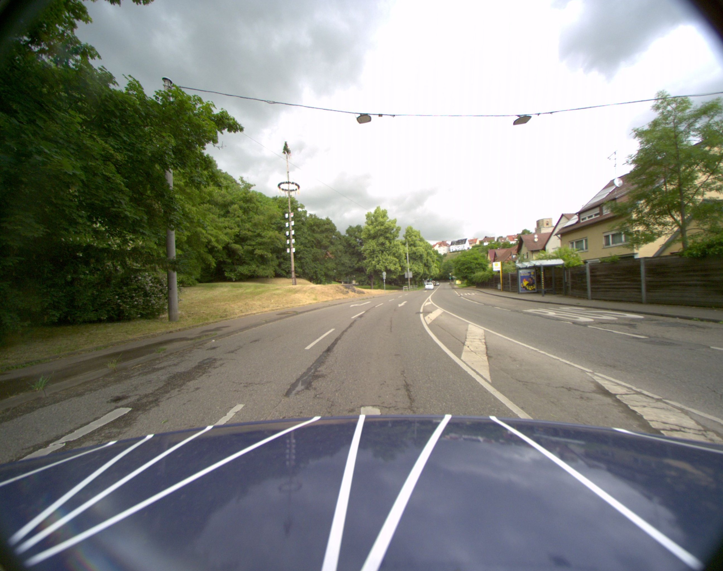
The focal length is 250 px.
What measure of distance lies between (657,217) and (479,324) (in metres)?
9.87

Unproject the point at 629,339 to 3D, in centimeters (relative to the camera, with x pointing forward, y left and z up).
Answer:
(698, -733, -140)

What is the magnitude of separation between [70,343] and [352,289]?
81.4 ft

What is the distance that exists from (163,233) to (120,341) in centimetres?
365

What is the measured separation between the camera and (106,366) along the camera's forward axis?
18.1 feet

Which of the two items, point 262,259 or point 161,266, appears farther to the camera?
point 262,259

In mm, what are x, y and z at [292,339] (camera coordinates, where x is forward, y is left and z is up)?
(8205, 2276, -1638)

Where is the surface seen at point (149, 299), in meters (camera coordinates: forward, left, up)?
(10.95, 9.22, -0.48)

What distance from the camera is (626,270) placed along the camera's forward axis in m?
12.1

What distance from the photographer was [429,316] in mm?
12436

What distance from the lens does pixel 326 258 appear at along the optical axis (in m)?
61.8

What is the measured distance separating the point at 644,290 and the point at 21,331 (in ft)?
69.4

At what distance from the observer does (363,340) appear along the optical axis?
25.8 ft

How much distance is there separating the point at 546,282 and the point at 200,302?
26.0 metres

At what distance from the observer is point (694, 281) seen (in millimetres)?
9490

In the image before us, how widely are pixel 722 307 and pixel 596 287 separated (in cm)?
517

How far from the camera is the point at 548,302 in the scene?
50.2 feet

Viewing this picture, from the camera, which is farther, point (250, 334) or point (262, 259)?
point (262, 259)

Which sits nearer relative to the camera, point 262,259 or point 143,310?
point 143,310

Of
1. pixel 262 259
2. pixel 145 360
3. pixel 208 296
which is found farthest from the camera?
pixel 262 259

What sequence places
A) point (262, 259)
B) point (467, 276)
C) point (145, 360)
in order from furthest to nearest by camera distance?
point (467, 276) → point (262, 259) → point (145, 360)

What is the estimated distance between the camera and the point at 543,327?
896 centimetres

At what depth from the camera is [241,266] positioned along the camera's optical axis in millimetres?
36804
